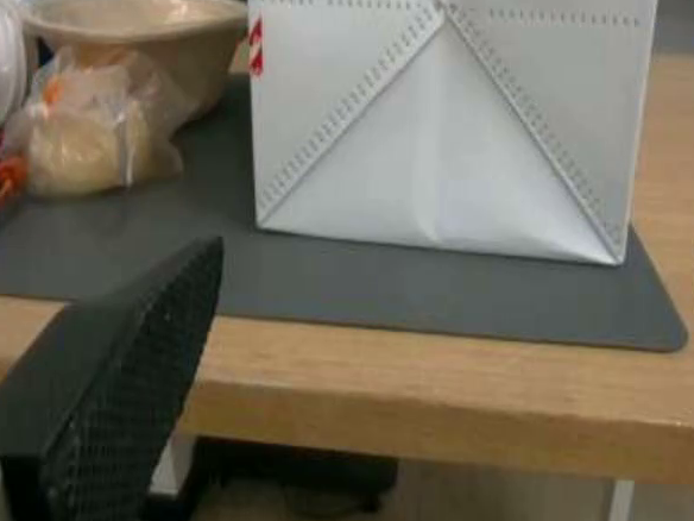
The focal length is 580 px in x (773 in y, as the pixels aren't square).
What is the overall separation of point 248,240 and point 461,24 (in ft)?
0.436

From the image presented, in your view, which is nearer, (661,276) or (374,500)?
(661,276)

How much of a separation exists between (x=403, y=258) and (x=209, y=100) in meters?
0.252

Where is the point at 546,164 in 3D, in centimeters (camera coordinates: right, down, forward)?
(9.6, -3.5, 26.9)

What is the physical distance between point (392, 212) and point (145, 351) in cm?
21.2

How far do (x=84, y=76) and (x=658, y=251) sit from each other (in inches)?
13.08

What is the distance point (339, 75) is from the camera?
0.281 metres

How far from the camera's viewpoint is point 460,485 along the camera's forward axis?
121.8 centimetres

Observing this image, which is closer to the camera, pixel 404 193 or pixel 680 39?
pixel 404 193

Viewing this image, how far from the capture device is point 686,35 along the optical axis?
255.4 cm

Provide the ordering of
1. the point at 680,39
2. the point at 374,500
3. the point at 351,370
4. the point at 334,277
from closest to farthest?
the point at 351,370
the point at 334,277
the point at 374,500
the point at 680,39

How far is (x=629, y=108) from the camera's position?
9.94 inches

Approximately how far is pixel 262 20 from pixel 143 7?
0.980 feet

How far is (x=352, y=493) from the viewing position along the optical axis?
3.818 ft

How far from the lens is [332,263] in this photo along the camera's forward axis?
28.0 centimetres

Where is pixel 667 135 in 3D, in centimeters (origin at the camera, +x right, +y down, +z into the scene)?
(26.6, -7.8, 45.2)

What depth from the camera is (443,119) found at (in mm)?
277

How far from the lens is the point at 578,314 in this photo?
23.8cm

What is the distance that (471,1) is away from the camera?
0.854 ft

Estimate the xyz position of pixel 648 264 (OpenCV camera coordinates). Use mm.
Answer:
(150, 2, 274)

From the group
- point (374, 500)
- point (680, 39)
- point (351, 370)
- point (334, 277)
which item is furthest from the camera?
point (680, 39)

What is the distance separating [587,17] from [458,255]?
10.3 centimetres
